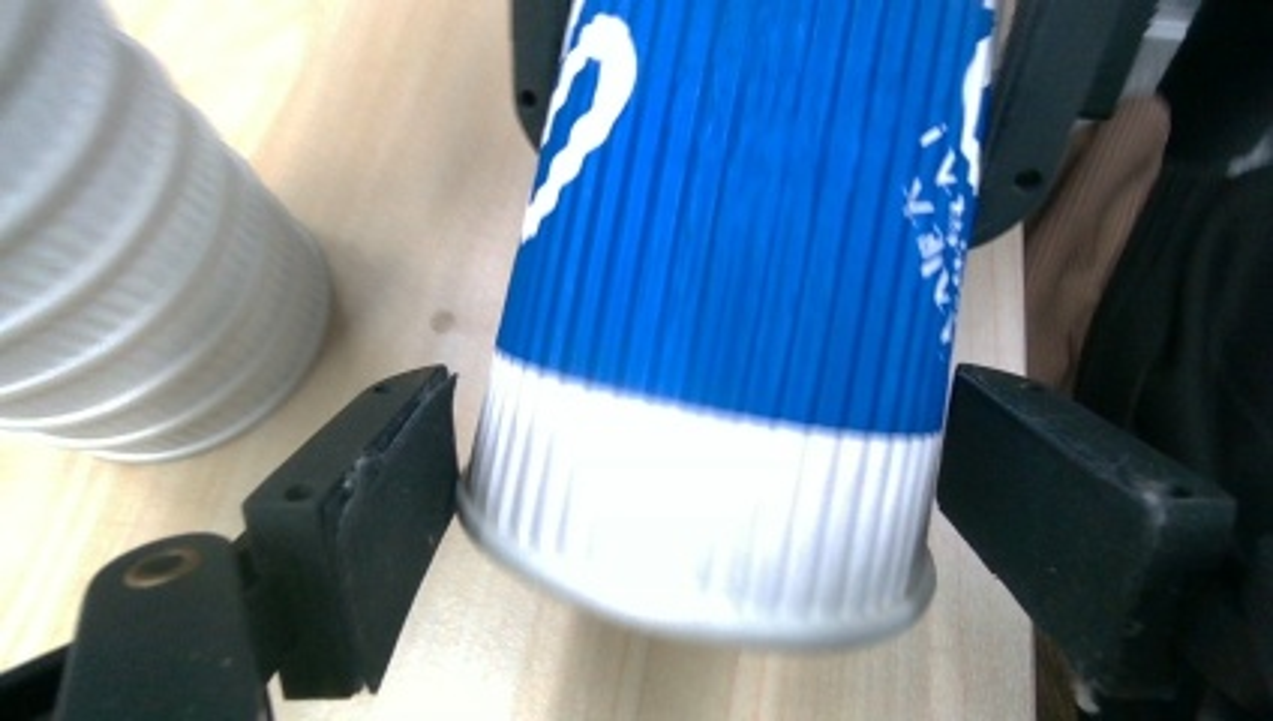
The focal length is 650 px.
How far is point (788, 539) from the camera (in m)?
0.073
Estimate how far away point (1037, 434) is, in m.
0.065
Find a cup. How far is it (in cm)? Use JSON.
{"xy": [695, 485], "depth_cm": 7.3}
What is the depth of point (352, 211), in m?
0.190
